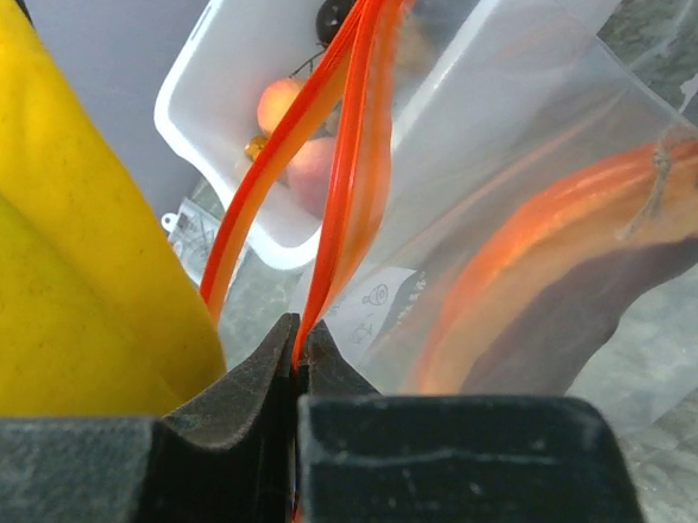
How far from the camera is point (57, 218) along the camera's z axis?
0.330 feet

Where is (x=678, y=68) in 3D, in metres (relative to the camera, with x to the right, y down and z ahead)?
(0.224, -0.131, 0.360)

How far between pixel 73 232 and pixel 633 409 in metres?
0.336

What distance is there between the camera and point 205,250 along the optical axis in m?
0.647

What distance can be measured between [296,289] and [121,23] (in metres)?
0.378

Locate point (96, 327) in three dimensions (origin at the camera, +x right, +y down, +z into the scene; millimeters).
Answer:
(-50, 13, 100)

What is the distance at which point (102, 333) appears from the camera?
0.101m

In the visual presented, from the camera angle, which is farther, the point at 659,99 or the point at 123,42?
the point at 123,42

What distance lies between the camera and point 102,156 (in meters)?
0.106

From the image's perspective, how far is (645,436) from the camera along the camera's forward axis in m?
0.318

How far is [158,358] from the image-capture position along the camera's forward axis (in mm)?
115

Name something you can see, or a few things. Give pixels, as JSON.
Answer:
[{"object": "orange-red zipper", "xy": [344, 136]}, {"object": "zip-top bag", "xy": [546, 136]}]

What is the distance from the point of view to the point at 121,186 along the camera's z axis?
10.9 cm

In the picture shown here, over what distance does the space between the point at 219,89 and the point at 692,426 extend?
1.600 ft

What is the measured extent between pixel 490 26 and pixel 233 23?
0.309 m

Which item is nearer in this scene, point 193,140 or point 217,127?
point 193,140

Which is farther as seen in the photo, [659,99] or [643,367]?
[659,99]

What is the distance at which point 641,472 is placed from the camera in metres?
0.314
